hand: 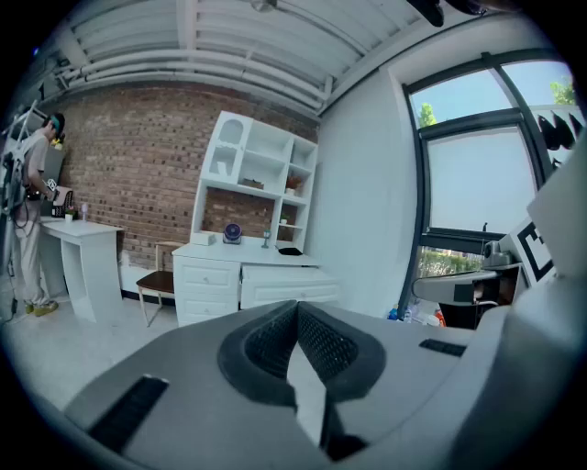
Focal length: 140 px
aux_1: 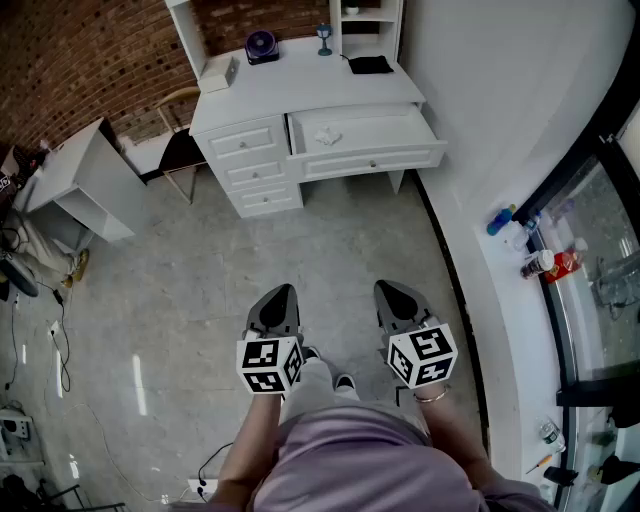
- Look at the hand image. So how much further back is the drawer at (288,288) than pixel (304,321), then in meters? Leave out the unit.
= 0.6
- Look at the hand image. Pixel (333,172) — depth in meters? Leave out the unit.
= 1.3
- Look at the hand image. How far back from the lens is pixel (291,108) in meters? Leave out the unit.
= 1.5
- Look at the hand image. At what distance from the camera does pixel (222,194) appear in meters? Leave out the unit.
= 1.3
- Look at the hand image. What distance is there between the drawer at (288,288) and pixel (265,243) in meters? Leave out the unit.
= 0.8
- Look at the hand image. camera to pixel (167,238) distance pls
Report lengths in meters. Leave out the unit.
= 1.1
